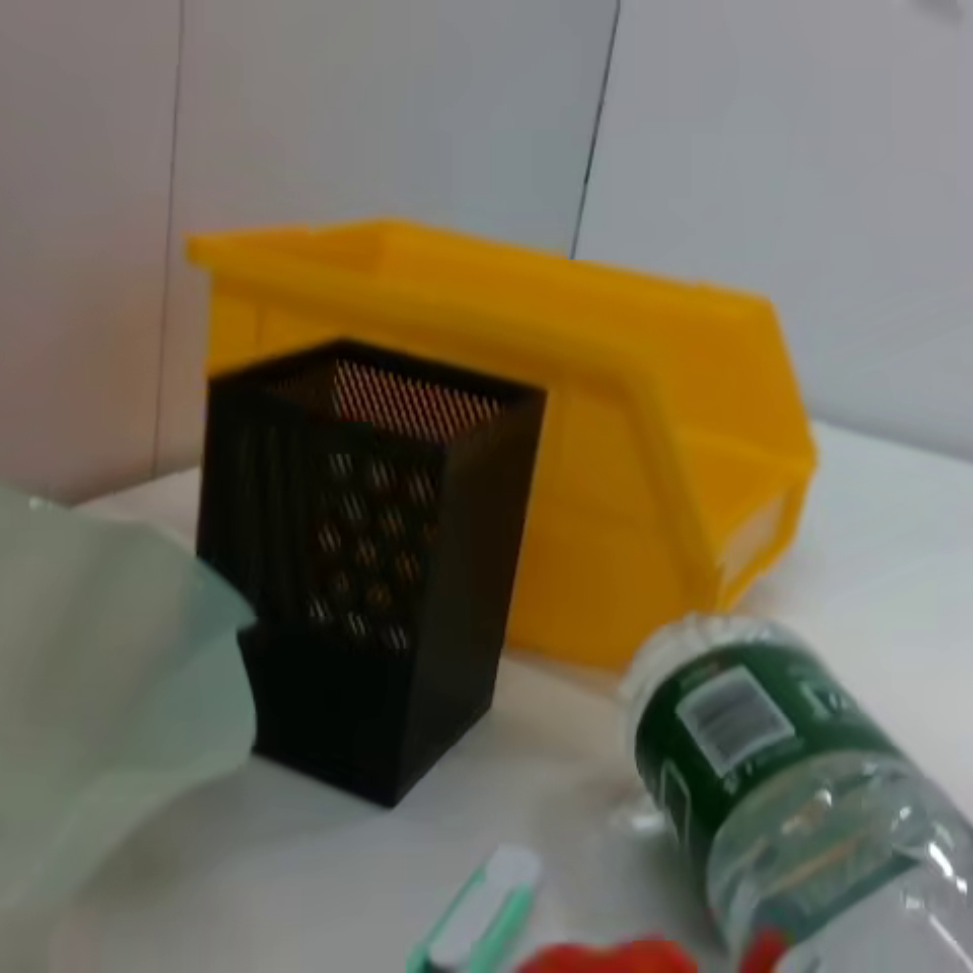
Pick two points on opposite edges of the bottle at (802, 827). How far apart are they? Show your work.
True span ≈ 5.7 cm
Edge pixels: (699, 887), (915, 763)
Span in pixels = √((915 - 699)² + (887 - 763)²) = 249 px
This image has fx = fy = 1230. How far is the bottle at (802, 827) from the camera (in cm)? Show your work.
Distance = focal length × true span / span in pixels = 1230 × 5.7 / 249 = 28.2 cm
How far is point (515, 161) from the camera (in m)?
0.763
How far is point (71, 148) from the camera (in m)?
0.465
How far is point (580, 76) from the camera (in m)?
0.801
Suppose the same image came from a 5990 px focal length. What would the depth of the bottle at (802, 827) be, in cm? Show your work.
Distance = focal length × true span / span in pixels = 5990 × 5.7 / 249 = 137.1 cm
